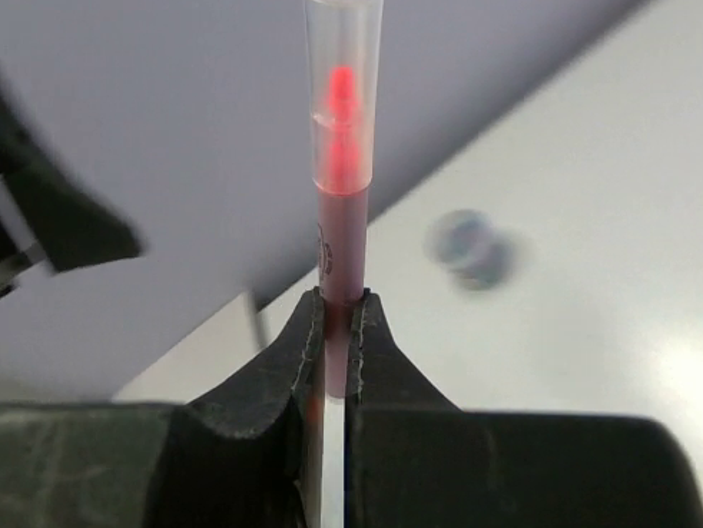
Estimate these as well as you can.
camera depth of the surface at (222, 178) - 25.0 in
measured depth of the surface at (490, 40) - 24.0 in
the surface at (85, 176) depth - 23.0 in
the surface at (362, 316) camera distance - 4.8 in
